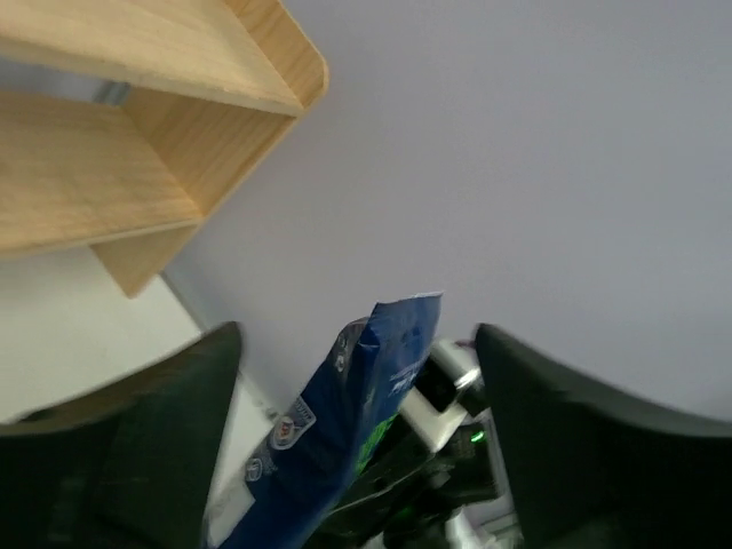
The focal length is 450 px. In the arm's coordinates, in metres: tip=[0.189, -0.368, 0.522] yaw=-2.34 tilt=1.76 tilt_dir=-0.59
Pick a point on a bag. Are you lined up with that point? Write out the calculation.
Bag: pixel (309, 460)
Going straight down, the gripper lands at: (362, 336)
Gap right in the picture ~ 0.007 m (as if seen from straight overhead; perspective puts the point's pixel left of the landing spot)
Gap up in the picture ~ -0.028 m
Picture right, in the arm's axes = (cos(yaw), sin(yaw)) = (cos(-2.34), sin(-2.34)) = (-0.696, -0.718)
Picture up, in the arm's axes = (-sin(yaw), cos(yaw)) = (0.718, -0.696)
Move = gap right * picture right + gap up * picture up = 0.007 * (-0.696, -0.718) + (-0.028) * (0.718, -0.696) = (-0.025, 0.014) m
Target = tip + move = (0.189, -0.368) + (-0.025, 0.014) = (0.164, -0.354) m
Length of the move = sqrt((-0.025)**2 + 0.014**2) = 0.029 m
Lined up (within 0.02 m)? 0.029 >= 0.02, so no
